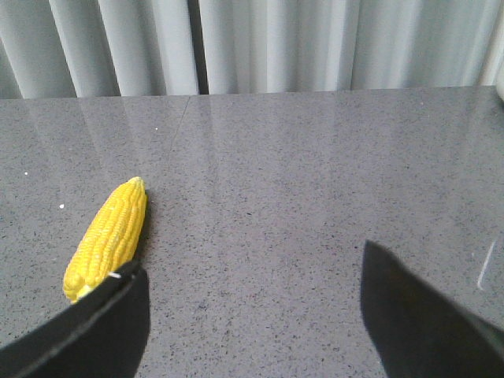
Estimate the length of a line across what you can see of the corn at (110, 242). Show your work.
Physical size ≈ 4.9 cm
Endpoints: (87, 229), (132, 255)
Size in pixels = √((132 - 87)² + (255 - 229)²) = 52 px
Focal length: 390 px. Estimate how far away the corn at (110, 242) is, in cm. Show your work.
Depth = focal length × physical size / size in pixels = 390 × 4.9 / 52 = 36.8 cm
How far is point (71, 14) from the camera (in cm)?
67.8
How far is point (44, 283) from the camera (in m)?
0.379
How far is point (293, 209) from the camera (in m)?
0.458
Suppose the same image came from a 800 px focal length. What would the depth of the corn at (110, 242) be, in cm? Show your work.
Depth = focal length × physical size / size in pixels = 800 × 4.9 / 52 = 75.4 cm
